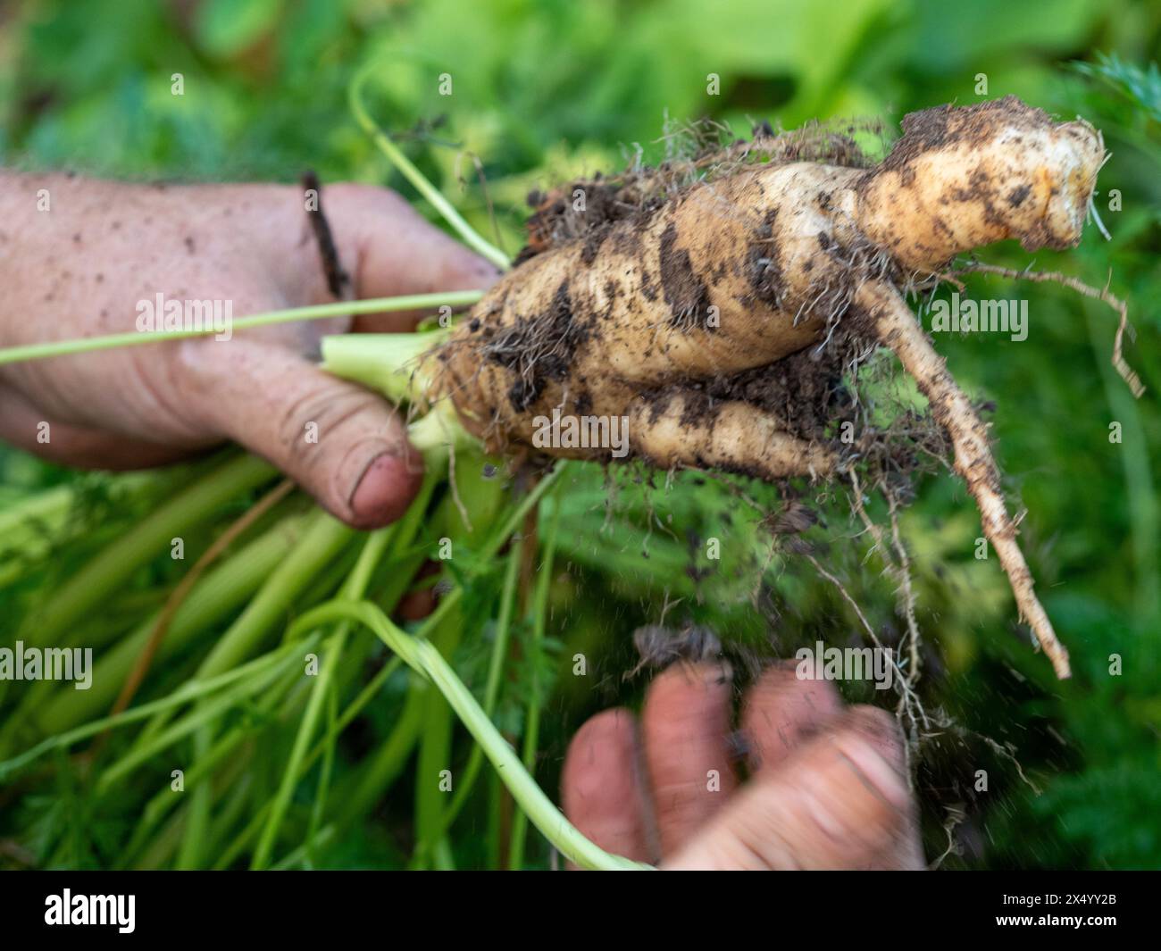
How far is the forked root at (964, 445) from pixel (3, 385)? Measure in centimeters. Reply in plain English.

Approximately 32.4 centimeters.

How far is the pale yellow root vegetable at (763, 296) from pixel (921, 145)? Measure in centimeters. Reply in plain English.

Approximately 5.2 centimeters.

How far is pixel (705, 663) from pixel (66, 221)? Measure in centimeters. Reply in plain English.

Approximately 24.6 centimeters.

The pale yellow root vegetable is how far from the camera? Measure in centimeters. Reply in plain English.

Close to 39.1 centimeters.

Is the gap between the camera and the forked root at (964, 445) smaller than 20 centimeters? True or false?

false

Could you estimate how far pixel (66, 221) is from the camera? Measure in centimeters. Reply in plain English.

The depth is 50.2 centimeters.

Depth-wise, pixel (921, 145) or pixel (3, 385): which comes first? Reply in plain English.

Going with pixel (921, 145).

For this image, determine the depth of pixel (705, 663). Measure in centimeters. Reply in plain English.

42.3 centimeters, roughly.

